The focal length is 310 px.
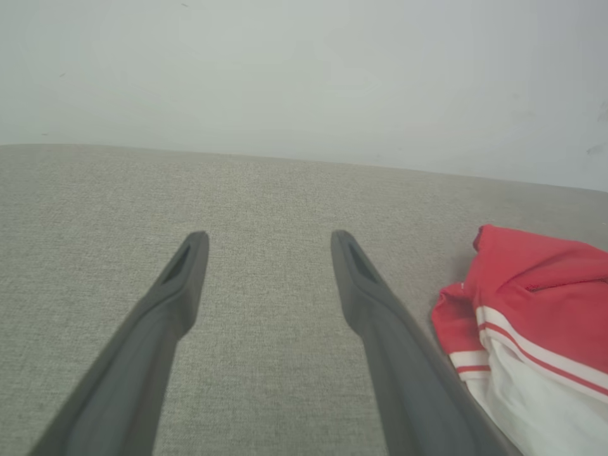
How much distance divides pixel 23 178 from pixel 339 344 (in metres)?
0.36

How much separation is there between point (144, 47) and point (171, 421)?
525 mm

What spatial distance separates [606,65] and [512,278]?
63.7cm

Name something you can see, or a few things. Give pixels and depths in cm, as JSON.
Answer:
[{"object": "garment", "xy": [574, 304], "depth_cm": 20.9}]

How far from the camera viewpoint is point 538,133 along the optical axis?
640 mm

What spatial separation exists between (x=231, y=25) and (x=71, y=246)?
40.5 centimetres

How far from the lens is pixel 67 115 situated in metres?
0.51

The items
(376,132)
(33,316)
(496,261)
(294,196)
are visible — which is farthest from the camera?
(376,132)

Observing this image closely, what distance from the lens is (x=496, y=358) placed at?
196 millimetres

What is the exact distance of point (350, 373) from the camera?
198mm

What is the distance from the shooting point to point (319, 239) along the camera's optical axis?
0.944 feet

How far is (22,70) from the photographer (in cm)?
45.1

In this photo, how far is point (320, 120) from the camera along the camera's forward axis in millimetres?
571

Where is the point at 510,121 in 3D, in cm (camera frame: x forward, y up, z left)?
(61.7, 20.8, -40.2)

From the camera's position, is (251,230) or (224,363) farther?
(251,230)

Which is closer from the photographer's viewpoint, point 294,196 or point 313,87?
point 294,196

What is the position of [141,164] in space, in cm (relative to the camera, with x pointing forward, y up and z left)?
(36.1, 7.7, 19.9)

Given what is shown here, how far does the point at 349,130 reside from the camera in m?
0.59
